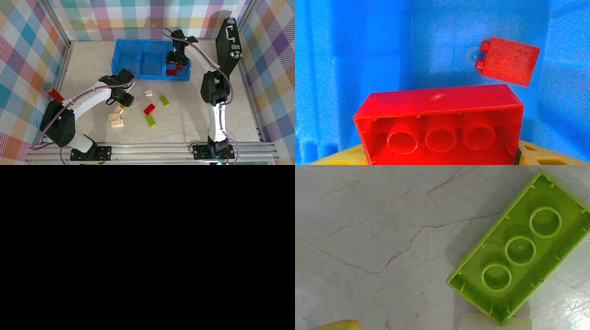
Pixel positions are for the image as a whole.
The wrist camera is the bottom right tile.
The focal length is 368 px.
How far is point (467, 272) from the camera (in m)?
0.161
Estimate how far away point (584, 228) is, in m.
0.148
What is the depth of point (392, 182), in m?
0.166
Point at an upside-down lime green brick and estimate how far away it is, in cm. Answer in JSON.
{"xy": [523, 245], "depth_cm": 15.5}
